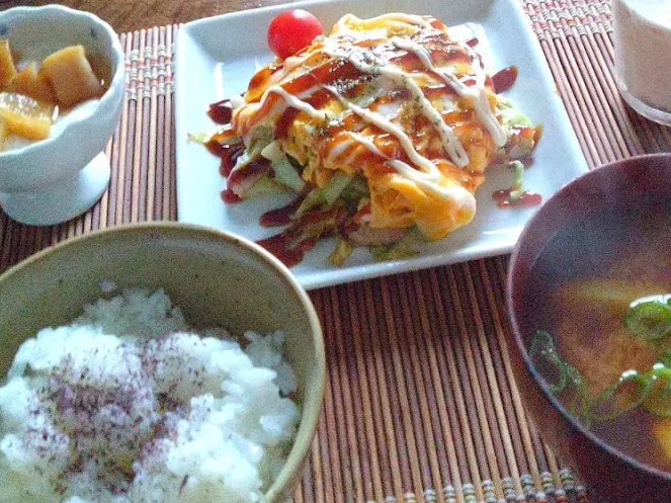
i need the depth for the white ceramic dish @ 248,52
about 56.0 cm

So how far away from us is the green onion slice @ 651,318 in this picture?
about 41.0 cm

